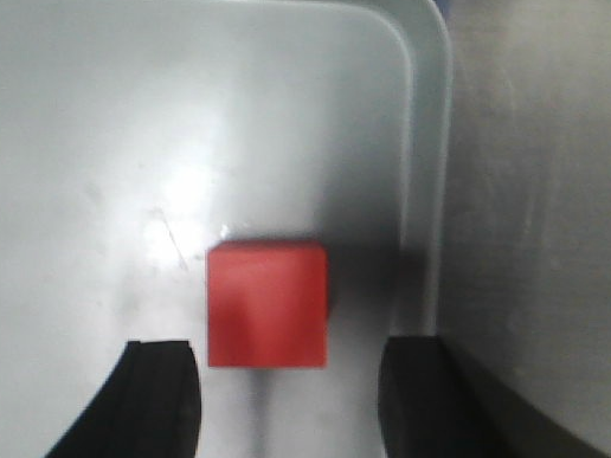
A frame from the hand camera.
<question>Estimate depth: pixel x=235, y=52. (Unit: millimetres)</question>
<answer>194</answer>
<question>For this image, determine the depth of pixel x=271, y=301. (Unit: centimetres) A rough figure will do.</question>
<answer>16</answer>
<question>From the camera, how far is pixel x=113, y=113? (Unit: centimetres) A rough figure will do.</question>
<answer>19</answer>
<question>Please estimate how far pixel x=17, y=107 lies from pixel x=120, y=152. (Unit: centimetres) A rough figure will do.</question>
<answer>4</answer>
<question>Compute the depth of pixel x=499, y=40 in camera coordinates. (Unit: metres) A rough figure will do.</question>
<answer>0.20</answer>
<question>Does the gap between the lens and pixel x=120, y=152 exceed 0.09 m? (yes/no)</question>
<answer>Yes</answer>
